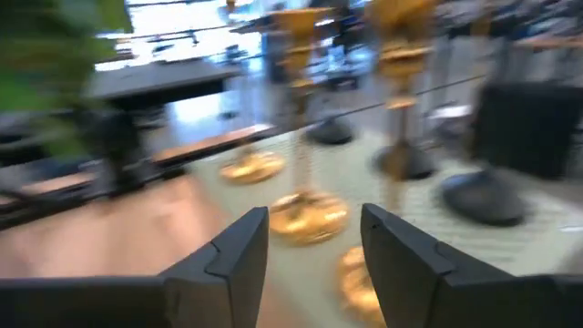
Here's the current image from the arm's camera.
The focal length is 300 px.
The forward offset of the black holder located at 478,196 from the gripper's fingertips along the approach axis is 11 centimetres.
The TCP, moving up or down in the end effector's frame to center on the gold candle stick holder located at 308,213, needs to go 6 centimetres down.
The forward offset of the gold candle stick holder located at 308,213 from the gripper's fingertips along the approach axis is 11 centimetres.
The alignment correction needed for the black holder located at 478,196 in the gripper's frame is 14 centimetres to the right and 5 centimetres down.
